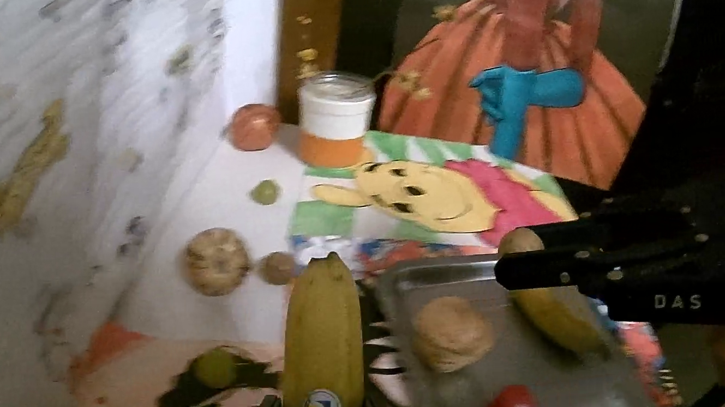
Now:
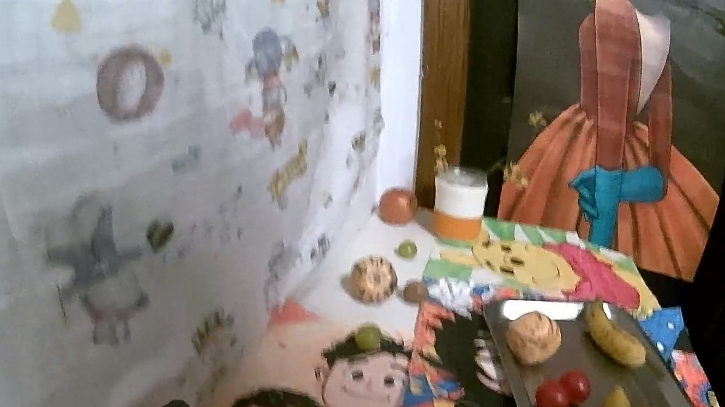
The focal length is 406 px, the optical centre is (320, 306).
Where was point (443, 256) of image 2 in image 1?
[316, 195]
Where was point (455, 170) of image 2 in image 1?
[328, 78]
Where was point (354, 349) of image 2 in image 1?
[200, 392]
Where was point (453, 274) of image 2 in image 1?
[330, 227]
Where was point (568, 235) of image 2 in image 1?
[474, 149]
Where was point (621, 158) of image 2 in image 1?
[534, 58]
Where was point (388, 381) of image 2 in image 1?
out of view
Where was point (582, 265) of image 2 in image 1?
[496, 190]
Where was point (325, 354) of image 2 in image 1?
[163, 404]
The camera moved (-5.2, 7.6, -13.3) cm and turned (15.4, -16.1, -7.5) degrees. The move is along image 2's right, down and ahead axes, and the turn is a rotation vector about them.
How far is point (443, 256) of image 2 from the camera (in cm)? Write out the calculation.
Same point in image 1: (316, 195)
Lens distortion: small
Corrected for the turn = (316, 195) rotated by (-15.4, 16.1, 7.5) degrees = (439, 313)
Shift in y = 313 - 256 = 57 px
Pixels from centre = 313 - 306 = 7 px
Depth = (focal length * move down - pixels from centre * move ahead) / shift = (406 * 7.6 - 7 * (-13.3)) / 57 = (3085.6 - (-93.1)) / 57 = 3178.7 / 57 = 55.8 cm
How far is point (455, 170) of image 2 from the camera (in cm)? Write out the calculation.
Same point in image 1: (328, 78)
Lens distortion: too large to triangulate
Depth by eye ≈ 59.1 cm
